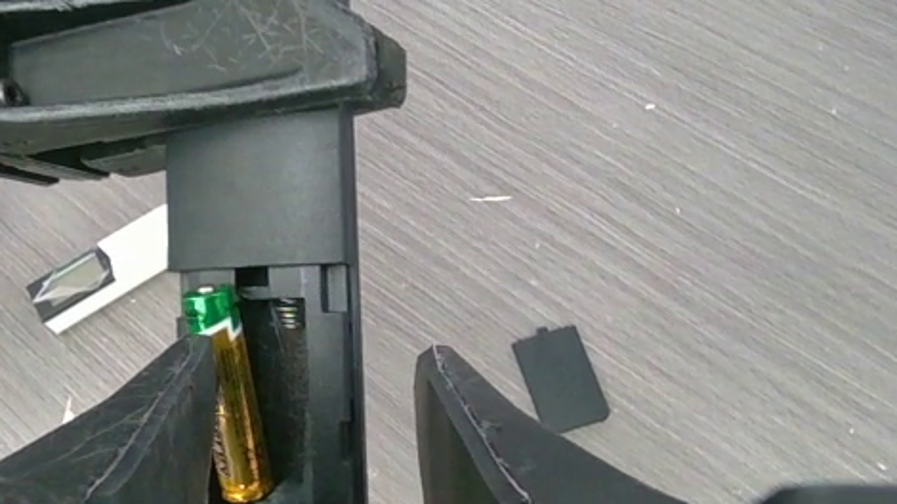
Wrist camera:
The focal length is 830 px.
**I'm curious, is the small black battery cover at x=563, y=377 narrower than 8cm?**
Yes.

**i need to know: does the black remote control go farther from the camera or closer to the camera when it's moved to the small black battery cover at x=563, y=377?**
Farther.

**Is the black remote control sitting left or right of the small black battery cover at x=563, y=377 in the photo?**
Left.

**Relative to the photo, should the black remote control be pushed down or up so it arrives at the small black battery cover at x=563, y=377?**
Down.

